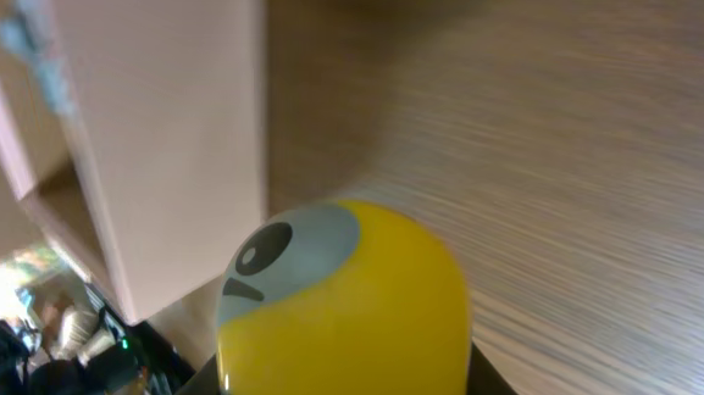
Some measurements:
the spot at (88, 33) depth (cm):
13.5
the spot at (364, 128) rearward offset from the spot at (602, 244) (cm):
5.0
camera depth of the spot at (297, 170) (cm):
24.5
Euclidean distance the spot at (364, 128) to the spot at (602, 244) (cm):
11.3
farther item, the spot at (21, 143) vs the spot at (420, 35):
spot at (21, 143)
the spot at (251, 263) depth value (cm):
7.4
